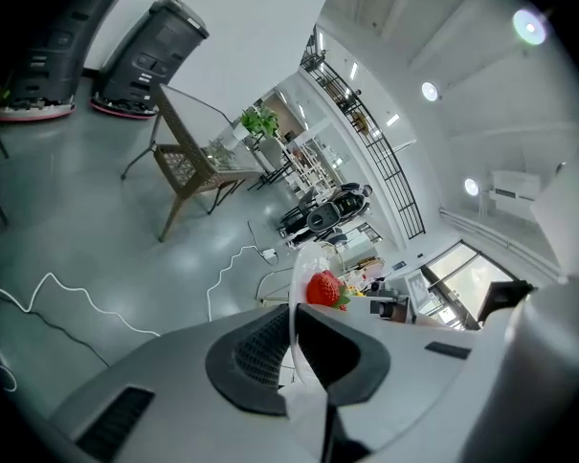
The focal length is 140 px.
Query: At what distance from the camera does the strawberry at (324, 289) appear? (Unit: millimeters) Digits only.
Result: 135
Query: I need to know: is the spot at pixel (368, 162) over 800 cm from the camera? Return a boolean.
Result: false
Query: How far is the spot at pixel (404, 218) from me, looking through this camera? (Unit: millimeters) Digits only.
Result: 4574
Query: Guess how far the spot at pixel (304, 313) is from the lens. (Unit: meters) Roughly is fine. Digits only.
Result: 0.09
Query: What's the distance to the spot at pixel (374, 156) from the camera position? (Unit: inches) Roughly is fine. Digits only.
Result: 166
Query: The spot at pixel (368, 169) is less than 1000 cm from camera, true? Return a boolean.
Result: true
